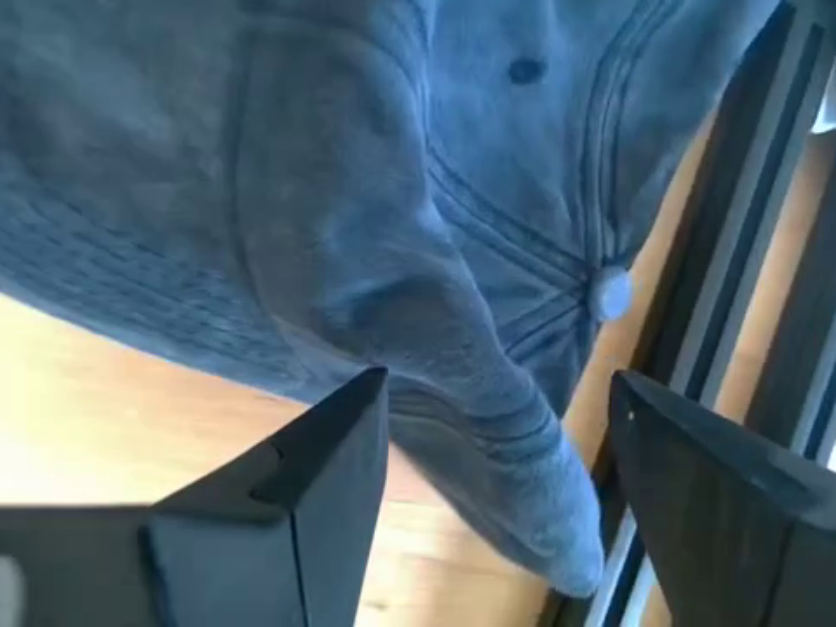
[INFO] wrist-cam fingertip alignment to the crown button seen at (603, 298): right by 1.4 inches and up by 0.1 inches
[INFO] the crown button seen at (603, 298) approach depth from the fingertips: 2.2 inches
[INFO] fingertip distance (the cap seen at (488, 408)): 0.3 inches
